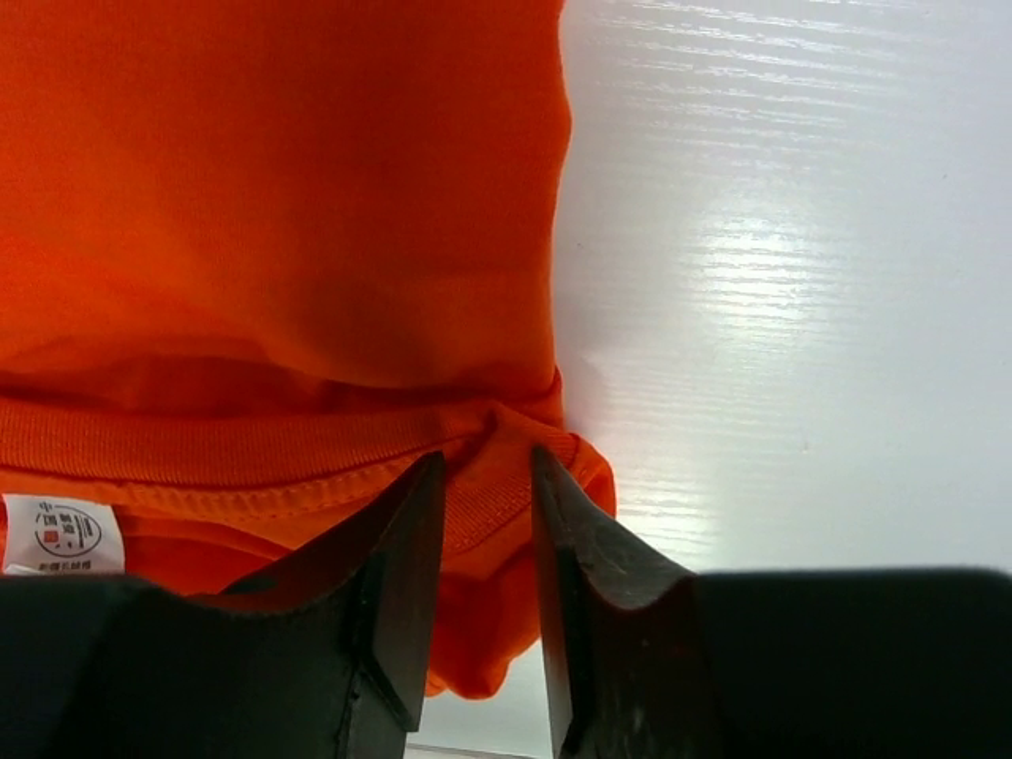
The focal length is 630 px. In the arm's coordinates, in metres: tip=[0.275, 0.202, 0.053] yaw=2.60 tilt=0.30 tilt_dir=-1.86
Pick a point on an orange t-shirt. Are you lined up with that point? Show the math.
Orange t-shirt: at (279, 206)
Going straight down, the gripper lands at: (487, 461)
Offset right in the image ≈ -0.036 m
Offset up in the image ≈ 0.064 m
Image right, in the arm's axes = (cos(yaw), sin(yaw)) = (cos(2.60), sin(2.60)) = (-0.857, 0.516)
Image up, in the arm's axes = (-sin(yaw), cos(yaw)) = (-0.516, -0.857)
Move = offset right · image right + offset up · image up = -0.036 · (-0.857, 0.516) + 0.064 · (-0.516, -0.857) = (-0.002, -0.073) m
Goal = tip + move = (0.275, 0.202) + (-0.002, -0.073) = (0.273, 0.129) m
Distance to move = √((-0.002)² + (-0.073)²) = 0.073 m
Lined up (within 0.02 m)? 0.073 ≥ 0.02, so no
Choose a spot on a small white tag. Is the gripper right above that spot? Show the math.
Small white tag: at (57, 536)
Going straight down, the gripper lands at: (487, 461)
Offset right in the image ≈ -0.108 m
Offset up in the image ≈ -0.018 m
Image right, in the arm's axes = (cos(yaw), sin(yaw)) = (cos(2.60), sin(2.60)) = (-0.857, 0.516)
Image up, in the arm's axes = (-sin(yaw), cos(yaw)) = (-0.516, -0.857)
Move = offset right · image right + offset up · image up = -0.108 · (-0.857, 0.516) + (-0.018) · (-0.516, -0.857) = (0.102, -0.040) m
Goal = tip + move = (0.275, 0.202) + (0.102, -0.040) = (0.377, 0.162) m
Distance to move = √(0.102² + (-0.040)²) = 0.110 m
Lined up (within 0.02 m)? 0.110 ≥ 0.02, so no
